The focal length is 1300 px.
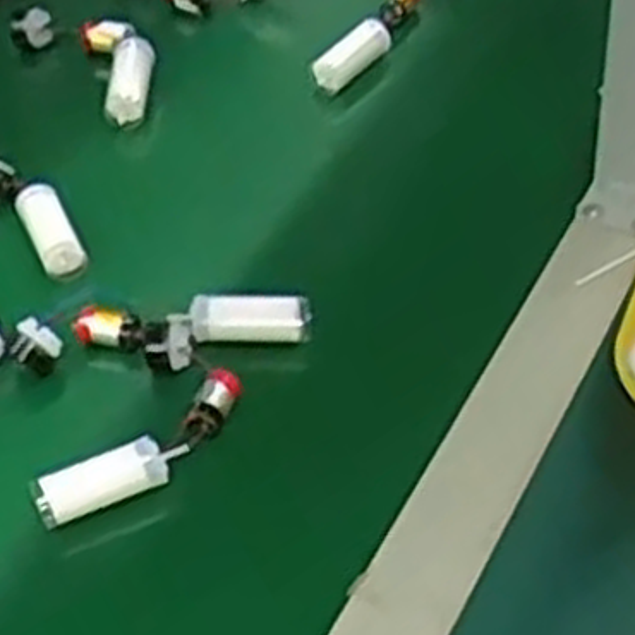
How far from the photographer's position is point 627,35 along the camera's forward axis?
0.60m

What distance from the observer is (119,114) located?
725mm

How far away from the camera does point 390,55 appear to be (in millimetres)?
777

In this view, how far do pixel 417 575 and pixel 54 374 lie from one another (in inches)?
7.89

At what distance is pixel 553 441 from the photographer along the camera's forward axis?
51.8cm

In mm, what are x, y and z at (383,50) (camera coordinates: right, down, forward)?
(38, -150, 756)

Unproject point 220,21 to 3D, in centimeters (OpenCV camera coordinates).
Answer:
(-5.7, -17.6, 81.3)

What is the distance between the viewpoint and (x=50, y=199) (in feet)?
2.16

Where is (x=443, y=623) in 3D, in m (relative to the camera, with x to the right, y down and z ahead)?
(0.047, 0.114, 0.476)

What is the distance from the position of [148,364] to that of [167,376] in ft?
0.04

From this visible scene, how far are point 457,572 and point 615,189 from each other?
238mm

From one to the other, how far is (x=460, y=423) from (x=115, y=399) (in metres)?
0.16

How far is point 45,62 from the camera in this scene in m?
0.80

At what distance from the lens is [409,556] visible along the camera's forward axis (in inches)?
19.46

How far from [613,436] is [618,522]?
0.119 feet

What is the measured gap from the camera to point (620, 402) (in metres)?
0.51

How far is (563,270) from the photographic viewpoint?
60.6 cm
